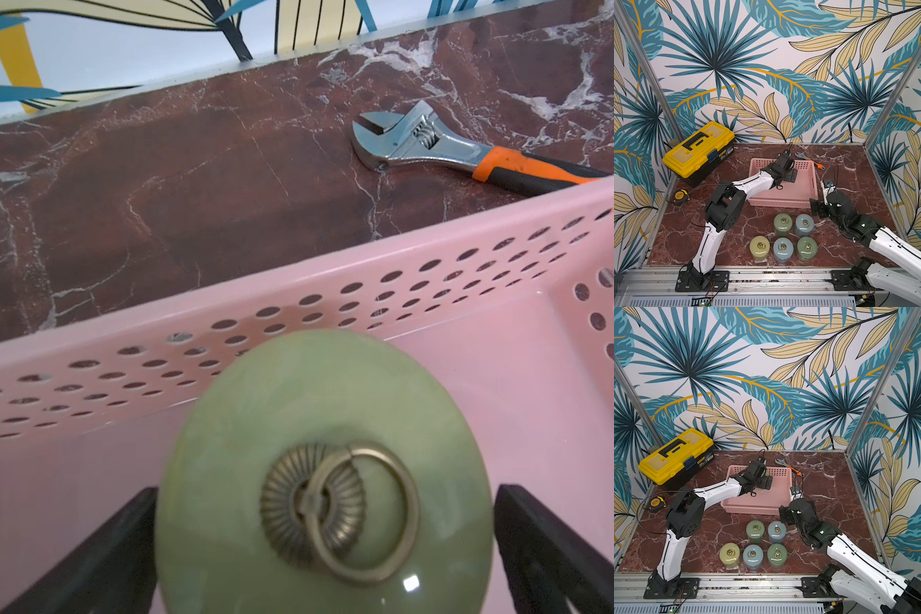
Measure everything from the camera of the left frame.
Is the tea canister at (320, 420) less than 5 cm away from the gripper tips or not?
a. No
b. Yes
b
